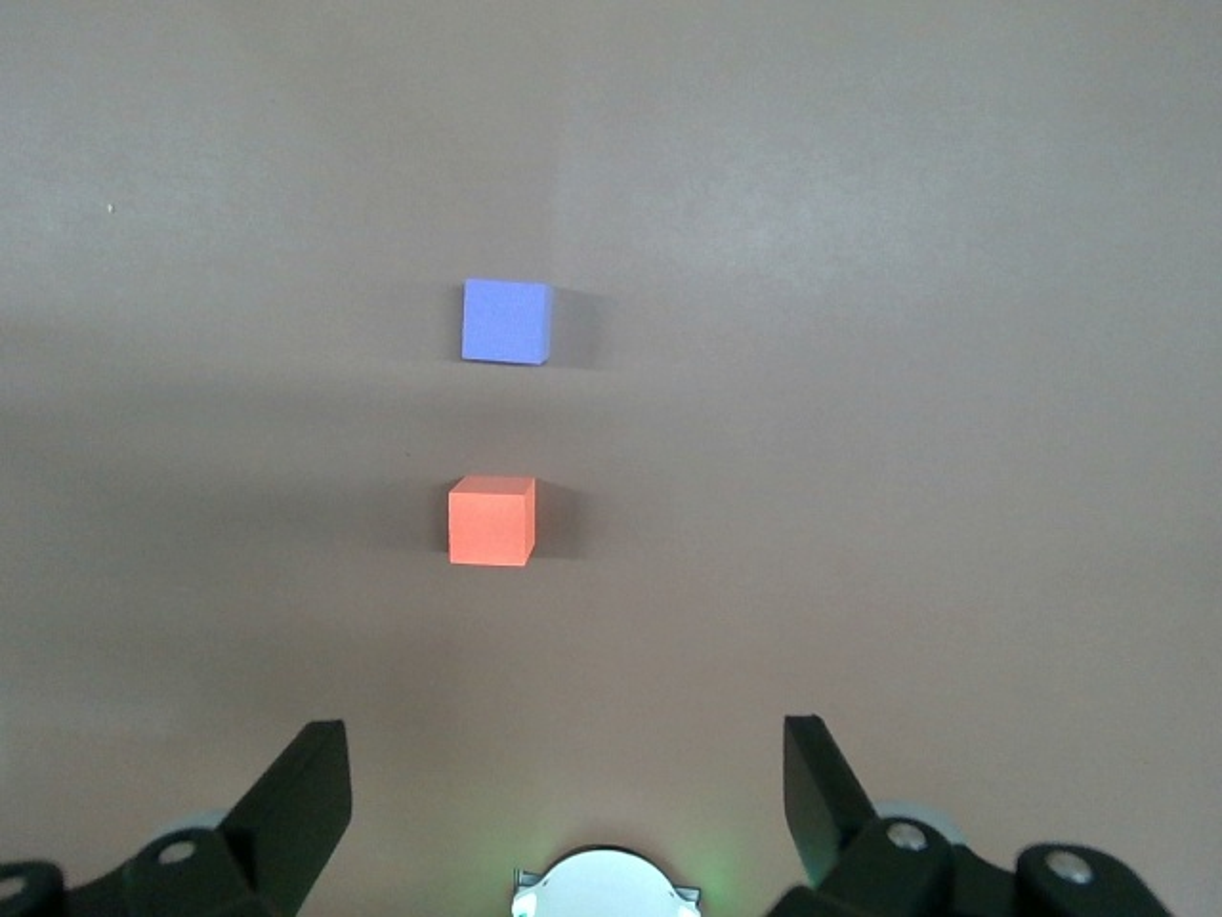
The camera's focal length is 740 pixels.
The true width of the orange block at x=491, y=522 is seven centimetres.
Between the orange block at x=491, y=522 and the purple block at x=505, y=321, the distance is sixteen centimetres.
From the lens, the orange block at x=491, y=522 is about fifty-nine centimetres away.
